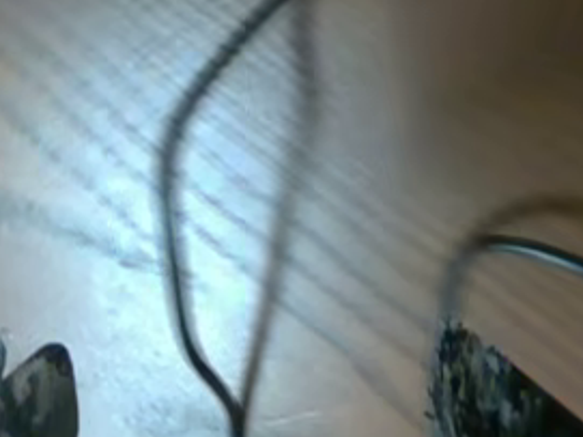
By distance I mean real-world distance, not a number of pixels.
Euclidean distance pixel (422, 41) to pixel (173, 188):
7.1 centimetres
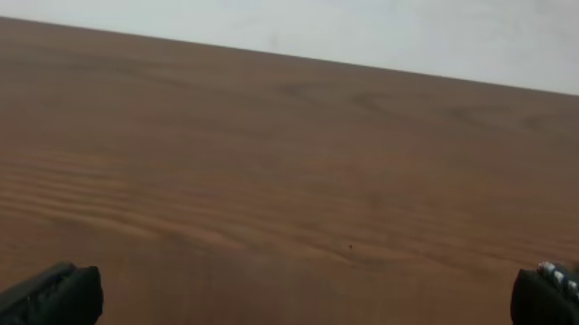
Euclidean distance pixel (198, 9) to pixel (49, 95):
21.3 centimetres
